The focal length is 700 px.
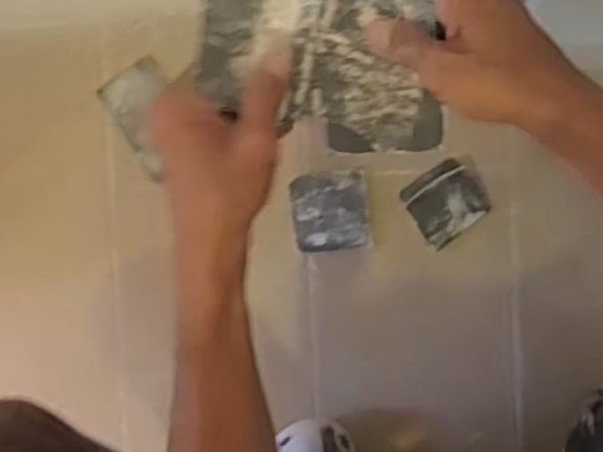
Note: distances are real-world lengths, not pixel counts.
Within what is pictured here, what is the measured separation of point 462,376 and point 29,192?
0.497 m

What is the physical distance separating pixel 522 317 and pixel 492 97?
1.234ft

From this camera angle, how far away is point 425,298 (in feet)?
2.339

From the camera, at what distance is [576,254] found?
657mm

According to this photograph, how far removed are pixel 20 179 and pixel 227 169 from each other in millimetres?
448

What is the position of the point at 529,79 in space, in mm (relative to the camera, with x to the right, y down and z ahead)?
(118, -76, 355)

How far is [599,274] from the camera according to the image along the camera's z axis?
64.9cm

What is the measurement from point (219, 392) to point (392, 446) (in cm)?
35.4

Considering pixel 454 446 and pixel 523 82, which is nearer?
pixel 523 82

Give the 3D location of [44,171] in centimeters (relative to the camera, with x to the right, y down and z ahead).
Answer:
(-27.4, -5.8, 75.8)

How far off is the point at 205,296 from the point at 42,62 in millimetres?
448

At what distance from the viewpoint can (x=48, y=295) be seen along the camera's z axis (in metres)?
0.778

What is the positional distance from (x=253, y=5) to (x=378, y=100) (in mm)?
97

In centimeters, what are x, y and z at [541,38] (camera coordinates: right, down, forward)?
(12.9, -10.0, 36.7)

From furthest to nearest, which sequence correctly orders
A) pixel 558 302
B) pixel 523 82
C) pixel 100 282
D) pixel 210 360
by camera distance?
pixel 100 282 → pixel 558 302 → pixel 210 360 → pixel 523 82

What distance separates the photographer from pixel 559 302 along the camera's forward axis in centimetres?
67.1

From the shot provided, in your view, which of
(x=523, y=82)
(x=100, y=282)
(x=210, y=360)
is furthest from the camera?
(x=100, y=282)

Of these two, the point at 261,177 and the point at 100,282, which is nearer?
the point at 261,177

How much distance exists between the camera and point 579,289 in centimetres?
66.0

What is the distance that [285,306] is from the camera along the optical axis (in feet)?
2.337

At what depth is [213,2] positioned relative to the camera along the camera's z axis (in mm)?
413

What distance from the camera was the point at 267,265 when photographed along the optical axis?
70.7cm
